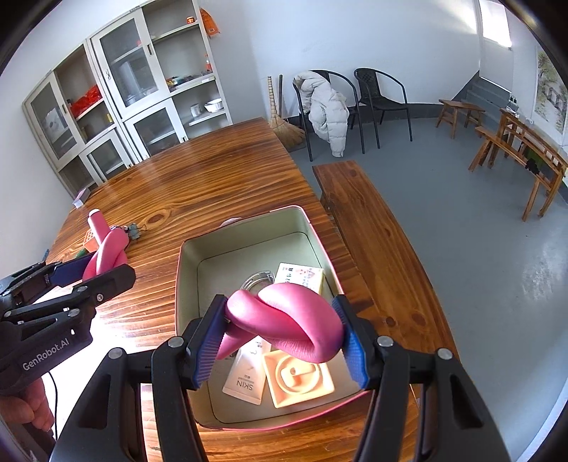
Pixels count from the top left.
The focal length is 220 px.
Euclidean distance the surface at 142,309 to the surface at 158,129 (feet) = 5.6
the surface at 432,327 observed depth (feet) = 1.5
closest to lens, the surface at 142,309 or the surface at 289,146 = surface at 142,309
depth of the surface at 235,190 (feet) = 1.4
